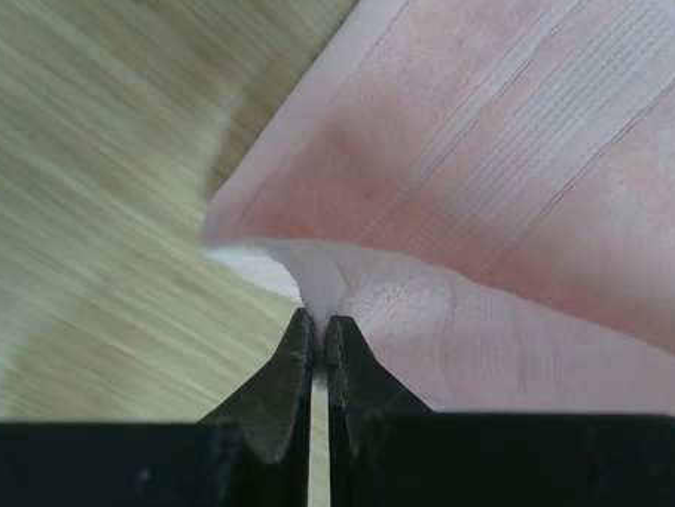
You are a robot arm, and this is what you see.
In this image, the depth of the spot at [0, 228] is roughly 25.0 centimetres.
The depth at the spot at [449, 312] is 29.5 centimetres.
The camera is separated from the spot at [638, 168] by 27.9 centimetres.
The spot at [277, 422] is at a depth of 7.8 centimetres.
In camera coordinates, the spot at [494, 58] has a depth of 24.1 centimetres.
The spot at [88, 82] lies at roughly 22.4 centimetres from the camera.
The segment joining the spot at [638, 168] and the spot at [0, 228] has a length of 29.3 centimetres.
